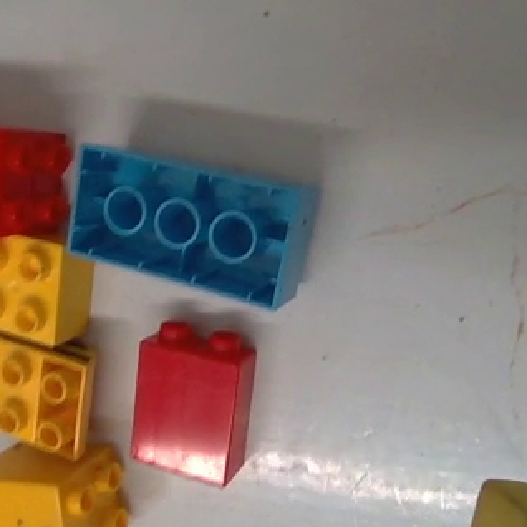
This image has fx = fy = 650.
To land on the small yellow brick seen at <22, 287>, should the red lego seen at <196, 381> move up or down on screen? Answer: up
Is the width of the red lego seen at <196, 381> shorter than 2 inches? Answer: Yes.
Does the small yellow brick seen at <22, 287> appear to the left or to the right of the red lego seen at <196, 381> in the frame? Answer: left
